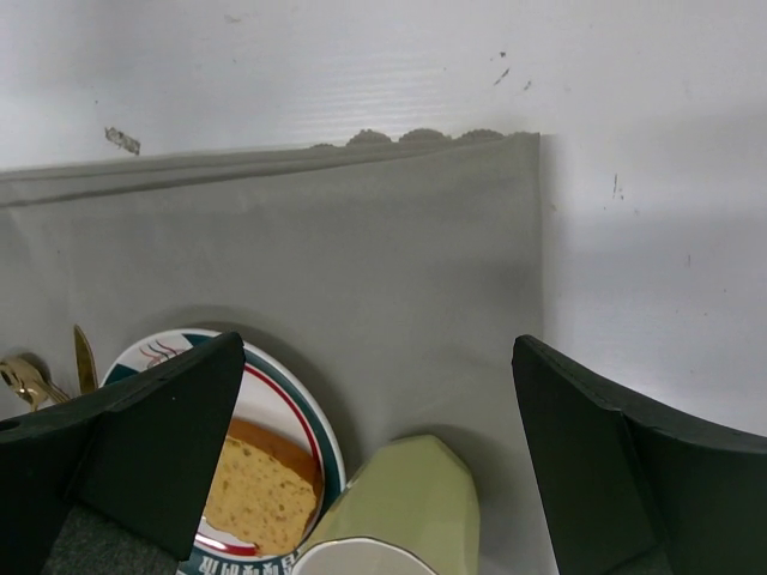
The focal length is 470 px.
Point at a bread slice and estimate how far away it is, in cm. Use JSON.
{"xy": [265, 494], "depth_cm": 30.3}
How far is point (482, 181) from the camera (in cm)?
24.3
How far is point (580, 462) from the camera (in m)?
0.093
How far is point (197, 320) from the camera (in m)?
0.327
